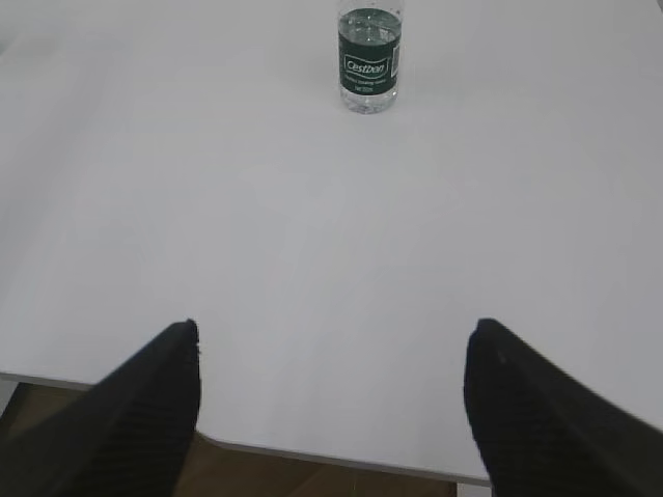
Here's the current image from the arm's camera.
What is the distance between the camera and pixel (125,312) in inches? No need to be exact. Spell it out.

fifteen inches

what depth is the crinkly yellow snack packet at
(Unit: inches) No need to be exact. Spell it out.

not in this picture

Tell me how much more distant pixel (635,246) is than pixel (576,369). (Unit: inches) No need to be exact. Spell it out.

two inches

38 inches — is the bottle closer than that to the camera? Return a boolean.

true

